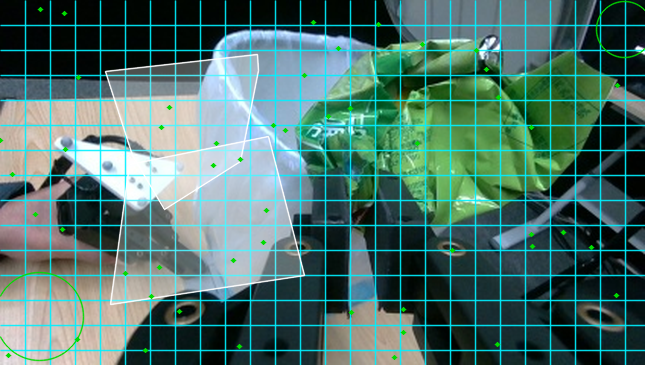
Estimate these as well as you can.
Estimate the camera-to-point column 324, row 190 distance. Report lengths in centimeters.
9.1 centimeters
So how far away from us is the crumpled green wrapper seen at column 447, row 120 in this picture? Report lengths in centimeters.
12.8 centimeters
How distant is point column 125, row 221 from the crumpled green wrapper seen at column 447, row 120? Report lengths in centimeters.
28.4 centimeters
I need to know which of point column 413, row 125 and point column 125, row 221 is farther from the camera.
Point column 125, row 221
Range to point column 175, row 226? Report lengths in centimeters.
39.8 centimeters
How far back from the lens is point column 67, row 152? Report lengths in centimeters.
22.4 centimeters
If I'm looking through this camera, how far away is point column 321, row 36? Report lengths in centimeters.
31.0 centimeters
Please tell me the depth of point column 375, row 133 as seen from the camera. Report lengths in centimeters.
12.2 centimeters
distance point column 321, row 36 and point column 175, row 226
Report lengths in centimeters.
27.5 centimeters
